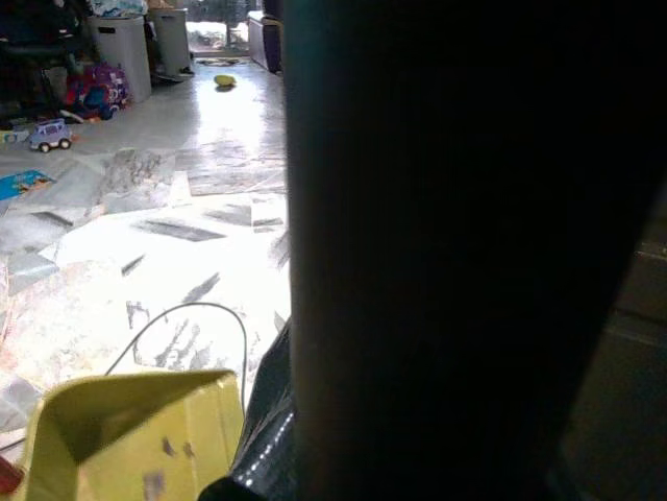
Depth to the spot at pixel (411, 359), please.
6.8 centimetres

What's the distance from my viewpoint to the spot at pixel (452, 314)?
6.5 centimetres

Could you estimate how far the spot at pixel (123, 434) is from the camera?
59.7 centimetres

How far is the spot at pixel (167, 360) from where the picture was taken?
106.0 centimetres

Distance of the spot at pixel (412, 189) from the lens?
6.0 centimetres

